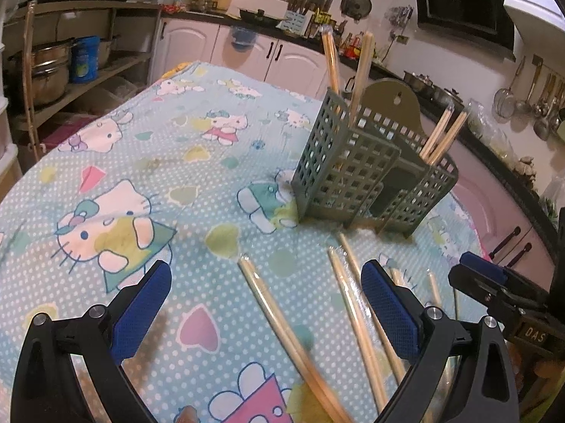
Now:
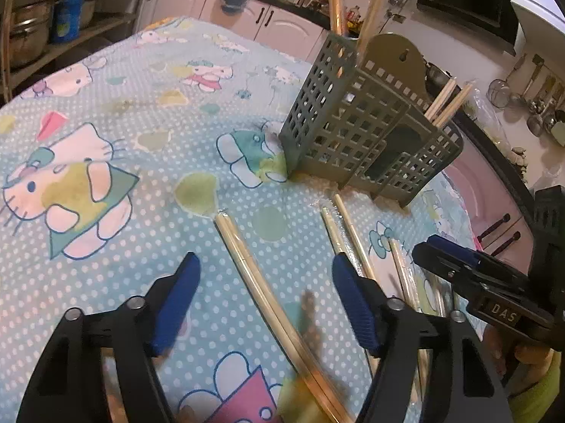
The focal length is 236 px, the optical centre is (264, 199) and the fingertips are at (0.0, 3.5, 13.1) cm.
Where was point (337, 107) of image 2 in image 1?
[336, 161]
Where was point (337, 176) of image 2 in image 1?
[342, 217]
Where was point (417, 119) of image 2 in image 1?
[410, 160]
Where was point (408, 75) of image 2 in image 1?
[403, 116]
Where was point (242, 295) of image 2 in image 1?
[260, 320]
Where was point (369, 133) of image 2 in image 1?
[366, 179]
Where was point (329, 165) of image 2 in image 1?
[334, 209]
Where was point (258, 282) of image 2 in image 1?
[273, 310]
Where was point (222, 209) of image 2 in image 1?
[244, 253]
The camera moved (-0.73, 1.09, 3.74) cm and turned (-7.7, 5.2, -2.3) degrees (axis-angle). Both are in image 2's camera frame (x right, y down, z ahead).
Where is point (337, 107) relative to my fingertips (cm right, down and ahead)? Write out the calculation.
Same point in image 1: (336, 161)
Lens distortion: too large to triangulate
Depth: about 15.8 cm
Right of the camera: about 5.3 cm
Down from the camera: about -6.8 cm
From the fingertips = (right, down, depth) - fingertips = (5.3, -6.8, 15.8) - (0.0, 3.5, 13.1) = (5.3, -10.3, 2.7) cm
Between the fingers? no
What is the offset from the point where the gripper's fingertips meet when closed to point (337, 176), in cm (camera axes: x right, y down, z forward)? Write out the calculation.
Same point in image 1: (342, 217)
Lens distortion: small
Corrected for the turn = (342, 217) rotated by (7.7, -5.2, 2.3) degrees = (319, 188)
Disparity in x = 319 - 337 = -18 px
Pixels from centre = 319 - 264 = 55 px
Depth = (focal length * move right - pixels from centre * move ahead) / disparity = (236 * (-0.73) - 55 * 3.74) / (-18) = (-172.28 - 205.7) / (-18) = -377.98 / (-18) = 21.0 cm
Right of the camera: about 6.8 cm
Down from the camera: about -2.2 cm
From the fingertips = (right, down, depth) - fingertips = (6.8, -2.2, 21.0) - (0.0, 3.5, 13.1) = (6.8, -5.7, 7.9) cm
Between the fingers? no
